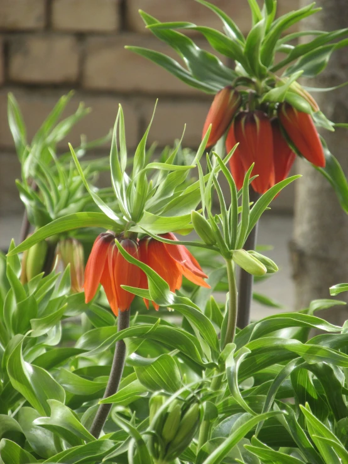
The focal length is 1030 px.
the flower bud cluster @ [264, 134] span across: 14.0 centimeters
